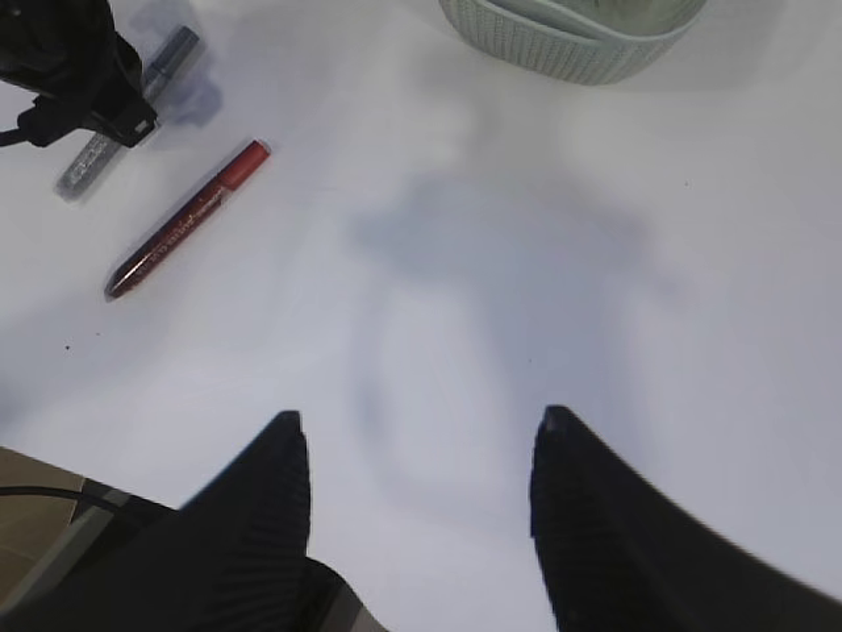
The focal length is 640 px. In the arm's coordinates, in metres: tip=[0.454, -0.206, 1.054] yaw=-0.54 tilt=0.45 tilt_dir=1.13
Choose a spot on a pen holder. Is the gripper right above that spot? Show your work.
Pen holder: at (588, 42)
Spot straight below the gripper: (428, 342)
Error right in the image: about 0.081 m
Error up in the image: about 0.153 m
Image right, in the arm's axes = (cos(yaw), sin(yaw)) = (cos(-0.54), sin(-0.54)) = (0.858, -0.514)
Image up, in the arm's axes = (-sin(yaw), cos(yaw)) = (0.514, 0.858)
Move = error right * image right + error up * image up = 0.081 * (0.858, -0.514) + 0.153 * (0.514, 0.858) = (0.148, 0.090) m
New position = tip + move = (0.454, -0.206) + (0.148, 0.090) = (0.602, -0.116) m
Distance to move = sqrt(0.148^2 + 0.090^2) = 0.173 m
Lined up (within 0.02 m)? 0.173 >= 0.02, so no
